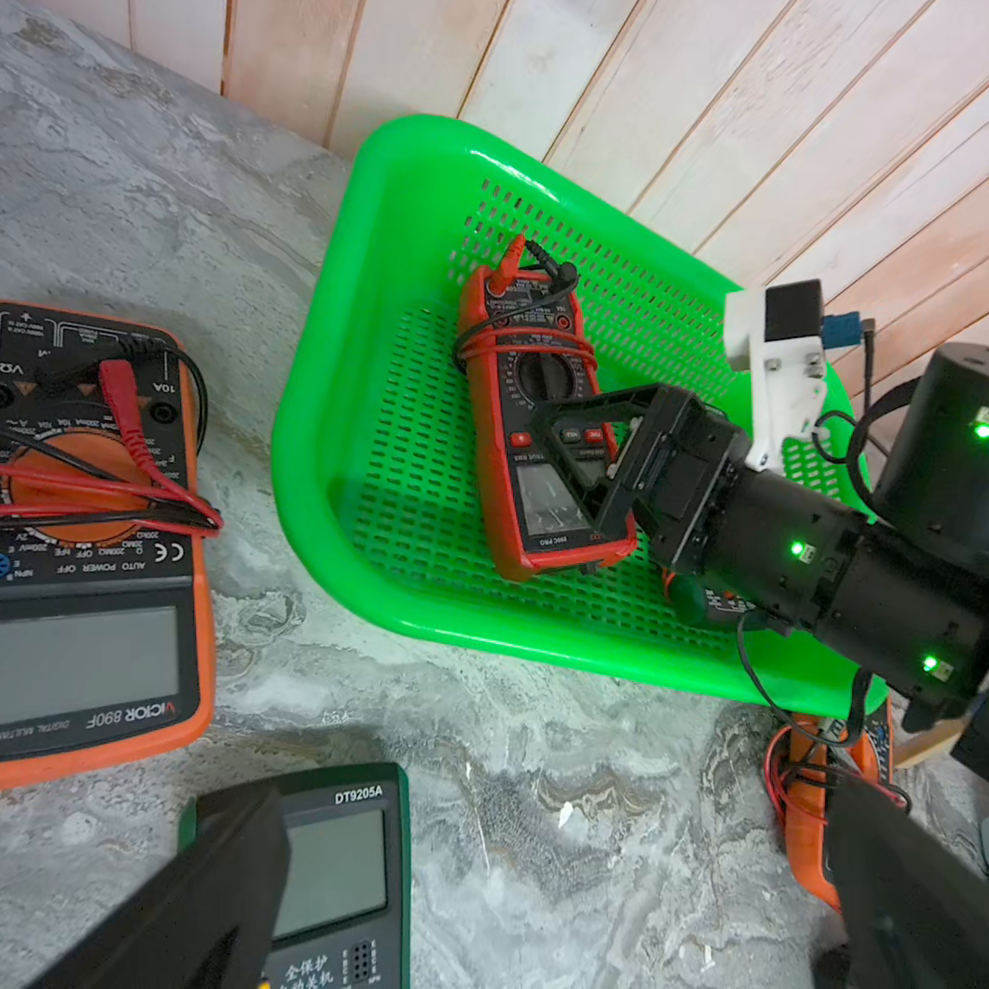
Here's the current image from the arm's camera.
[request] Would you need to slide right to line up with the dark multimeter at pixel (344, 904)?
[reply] No.
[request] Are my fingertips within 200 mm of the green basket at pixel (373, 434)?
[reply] No.
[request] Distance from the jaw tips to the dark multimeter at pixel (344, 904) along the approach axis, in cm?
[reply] 7.3
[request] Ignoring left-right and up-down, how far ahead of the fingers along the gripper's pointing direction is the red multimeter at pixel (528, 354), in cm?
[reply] 26.2
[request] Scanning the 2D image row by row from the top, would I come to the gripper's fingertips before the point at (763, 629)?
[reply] No.
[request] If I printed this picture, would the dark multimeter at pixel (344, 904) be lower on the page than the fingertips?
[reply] Yes.
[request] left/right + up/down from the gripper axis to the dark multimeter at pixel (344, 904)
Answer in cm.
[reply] 8.5 to the left and 15.6 down
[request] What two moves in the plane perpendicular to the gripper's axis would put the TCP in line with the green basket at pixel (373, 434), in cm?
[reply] 10.3 to the left and 3.6 down
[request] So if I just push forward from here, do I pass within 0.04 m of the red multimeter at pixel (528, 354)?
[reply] Yes.
